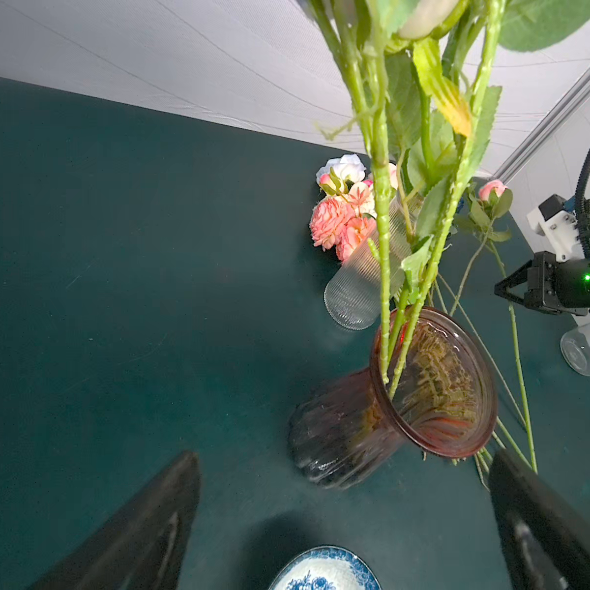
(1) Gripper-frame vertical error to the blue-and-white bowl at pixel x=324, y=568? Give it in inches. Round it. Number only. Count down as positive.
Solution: 10
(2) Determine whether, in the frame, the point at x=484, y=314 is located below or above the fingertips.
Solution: above
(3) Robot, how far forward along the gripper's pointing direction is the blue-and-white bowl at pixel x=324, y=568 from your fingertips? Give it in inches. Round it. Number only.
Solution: 4
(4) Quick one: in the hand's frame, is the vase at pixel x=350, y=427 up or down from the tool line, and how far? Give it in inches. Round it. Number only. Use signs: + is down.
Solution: 5
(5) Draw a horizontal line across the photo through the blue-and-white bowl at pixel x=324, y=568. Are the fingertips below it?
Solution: no
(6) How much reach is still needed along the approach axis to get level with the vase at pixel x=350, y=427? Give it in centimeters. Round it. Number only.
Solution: 13
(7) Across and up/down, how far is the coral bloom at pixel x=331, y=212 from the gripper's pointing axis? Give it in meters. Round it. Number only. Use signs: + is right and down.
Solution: (-0.02, 0.04)
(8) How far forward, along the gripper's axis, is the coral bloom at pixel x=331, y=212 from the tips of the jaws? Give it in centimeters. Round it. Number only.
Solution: 40
